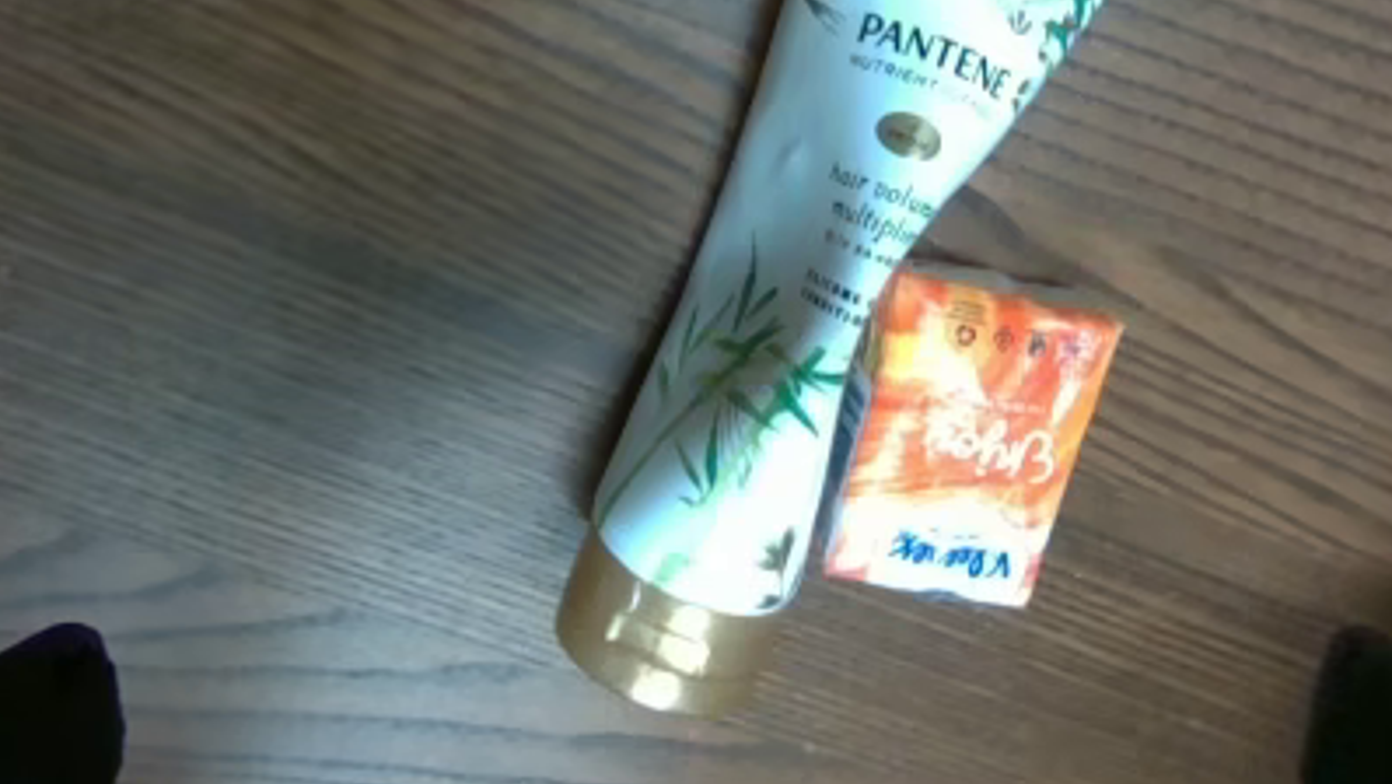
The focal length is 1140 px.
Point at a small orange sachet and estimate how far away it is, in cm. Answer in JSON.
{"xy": [981, 358], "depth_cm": 24.7}
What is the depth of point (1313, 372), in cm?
28.9
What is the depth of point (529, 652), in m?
0.293
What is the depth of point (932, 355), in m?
0.246
